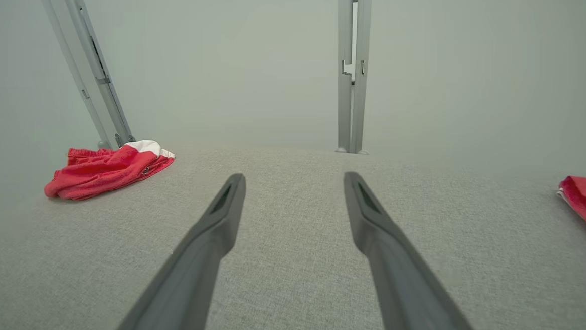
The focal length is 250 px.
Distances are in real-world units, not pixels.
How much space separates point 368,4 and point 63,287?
0.764 metres

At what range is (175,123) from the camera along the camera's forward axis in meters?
1.018

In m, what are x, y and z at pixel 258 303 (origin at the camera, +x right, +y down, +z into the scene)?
(-0.031, 0.124, 0.223)

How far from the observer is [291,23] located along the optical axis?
68.3cm

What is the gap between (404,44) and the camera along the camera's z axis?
1.998ft

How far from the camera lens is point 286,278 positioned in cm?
24.1

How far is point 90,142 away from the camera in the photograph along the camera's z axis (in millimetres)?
1015

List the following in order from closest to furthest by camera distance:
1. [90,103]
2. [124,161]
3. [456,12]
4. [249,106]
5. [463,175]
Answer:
[463,175]
[124,161]
[456,12]
[249,106]
[90,103]

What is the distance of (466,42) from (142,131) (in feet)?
4.036

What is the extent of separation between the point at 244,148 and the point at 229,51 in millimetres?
432

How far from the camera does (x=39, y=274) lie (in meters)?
0.274

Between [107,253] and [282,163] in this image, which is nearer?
[107,253]

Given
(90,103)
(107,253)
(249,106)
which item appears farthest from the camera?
(90,103)

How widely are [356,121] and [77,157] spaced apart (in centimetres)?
68.1

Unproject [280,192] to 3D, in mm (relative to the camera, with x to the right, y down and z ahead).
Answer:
(-18, 40, 363)

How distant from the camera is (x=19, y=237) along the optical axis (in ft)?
1.098

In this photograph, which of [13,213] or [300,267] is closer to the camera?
[300,267]

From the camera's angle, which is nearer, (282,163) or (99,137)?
(282,163)

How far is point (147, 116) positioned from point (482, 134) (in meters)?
1.205

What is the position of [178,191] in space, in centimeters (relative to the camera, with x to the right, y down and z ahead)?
(-18.2, 4.2, 39.0)

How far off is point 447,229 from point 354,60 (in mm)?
530

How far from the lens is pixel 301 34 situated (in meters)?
0.689

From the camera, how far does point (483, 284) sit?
0.723 ft
